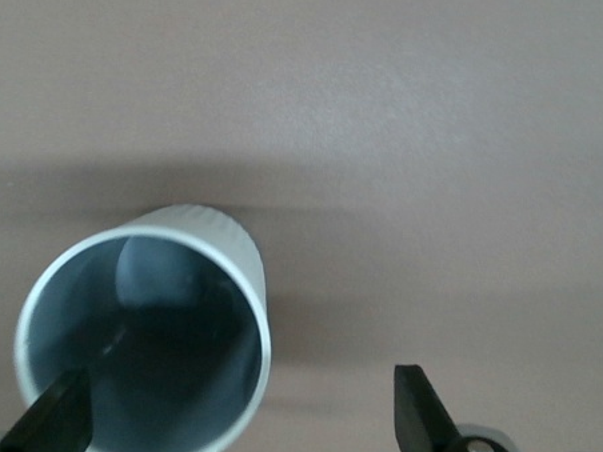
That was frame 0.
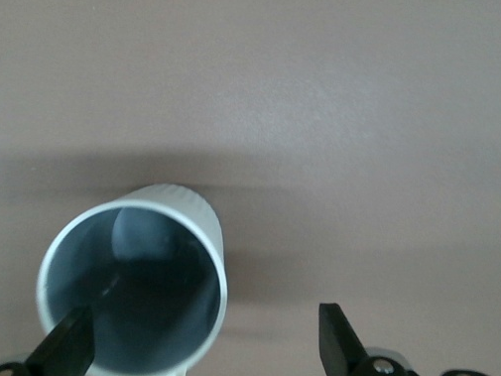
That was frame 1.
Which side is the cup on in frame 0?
left
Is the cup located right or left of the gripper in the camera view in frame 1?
left
